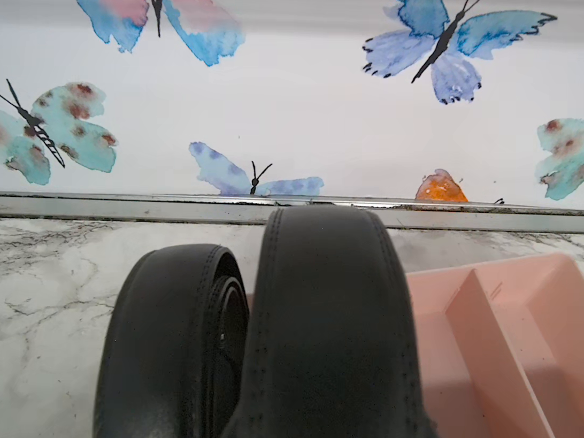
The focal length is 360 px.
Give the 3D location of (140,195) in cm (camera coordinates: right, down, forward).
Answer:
(-16.2, -2.4, 40.0)

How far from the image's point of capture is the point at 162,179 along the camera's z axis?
0.388 m

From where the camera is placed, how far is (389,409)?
64 millimetres

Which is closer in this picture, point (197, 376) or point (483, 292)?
point (197, 376)

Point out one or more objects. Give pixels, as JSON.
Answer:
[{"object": "rolled black stitched belt", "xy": [331, 350]}]

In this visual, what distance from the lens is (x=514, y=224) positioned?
364mm

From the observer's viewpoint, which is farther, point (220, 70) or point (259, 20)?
point (220, 70)

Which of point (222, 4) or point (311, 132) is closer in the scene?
point (222, 4)

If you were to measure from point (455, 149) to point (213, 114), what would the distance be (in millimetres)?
232

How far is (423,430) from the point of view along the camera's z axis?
64 millimetres

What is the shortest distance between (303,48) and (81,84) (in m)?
0.194

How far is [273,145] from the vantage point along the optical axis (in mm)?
350

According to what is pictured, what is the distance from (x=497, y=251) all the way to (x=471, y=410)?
0.470ft

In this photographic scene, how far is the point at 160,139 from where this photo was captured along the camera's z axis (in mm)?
353

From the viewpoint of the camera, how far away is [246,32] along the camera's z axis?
0.276 meters

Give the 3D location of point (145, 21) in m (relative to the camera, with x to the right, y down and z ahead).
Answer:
(-0.110, -0.141, 0.276)

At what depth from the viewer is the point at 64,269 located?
0.334 meters

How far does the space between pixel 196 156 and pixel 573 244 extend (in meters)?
0.388
